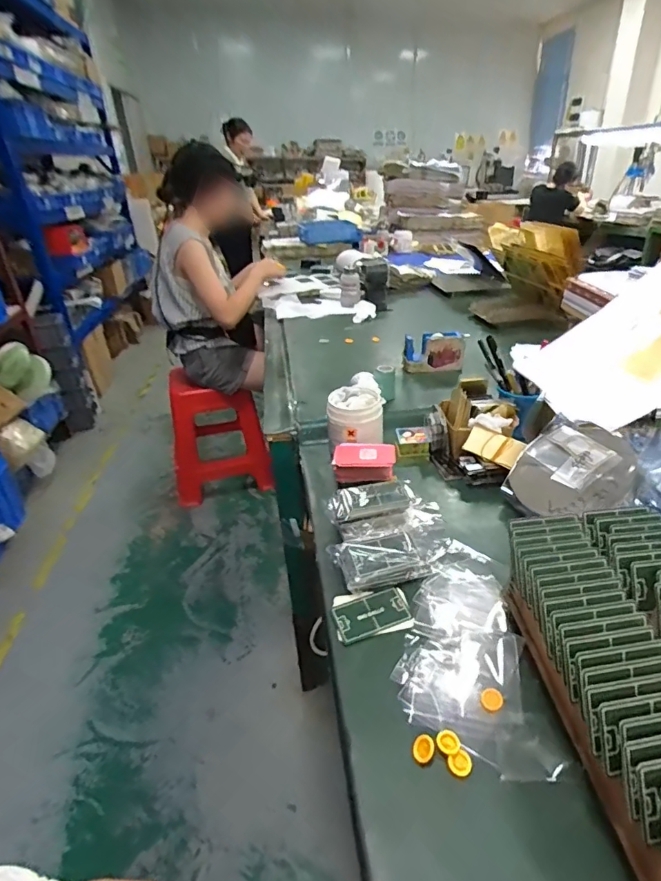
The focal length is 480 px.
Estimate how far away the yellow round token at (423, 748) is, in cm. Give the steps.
Opposite edges: (423, 733), (423, 766)
Real size ≈ 2.9 cm
Size in pixels = 766 − 733 = 33 px
Distance = focal length × real size / size in pixels = 480 × 2.9 / 33 = 42.2 cm
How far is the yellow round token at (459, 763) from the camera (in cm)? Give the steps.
Opposite edges: (459, 748), (459, 778)
Real size ≈ 2.6 cm
Size in pixels = 778 − 748 = 30 px
Distance = focal length × real size / size in pixels = 480 × 2.6 / 30 = 41.6 cm
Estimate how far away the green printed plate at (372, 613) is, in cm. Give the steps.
Opposite edges: (333, 623), (408, 603)
Real size ≈ 9.0 cm
Size in pixels = √((408 − 333)² + (623 − 603)²) = 78 px
Distance = focal length × real size / size in pixels = 480 × 9.0 / 78 = 55.4 cm
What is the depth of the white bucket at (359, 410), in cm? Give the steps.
Opposite edges: (360, 372), (360, 443)
Real size ≈ 12.6 cm
Size in pixels = 443 − 372 = 71 px
Distance = focal length × real size / size in pixels = 480 × 12.6 / 71 = 85.2 cm
